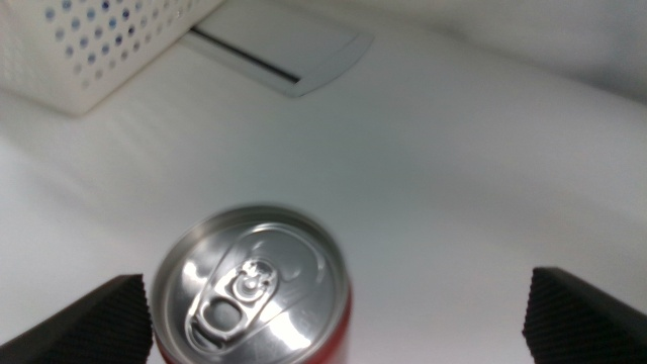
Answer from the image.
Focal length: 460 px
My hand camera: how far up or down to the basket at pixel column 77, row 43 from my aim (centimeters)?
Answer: 5 up
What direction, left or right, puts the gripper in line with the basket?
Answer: left
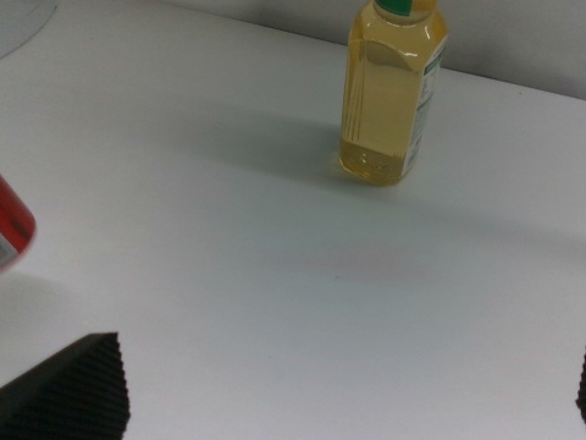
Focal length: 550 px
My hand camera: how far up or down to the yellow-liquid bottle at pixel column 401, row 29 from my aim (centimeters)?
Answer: 7 up
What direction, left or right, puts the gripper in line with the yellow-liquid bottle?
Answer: right
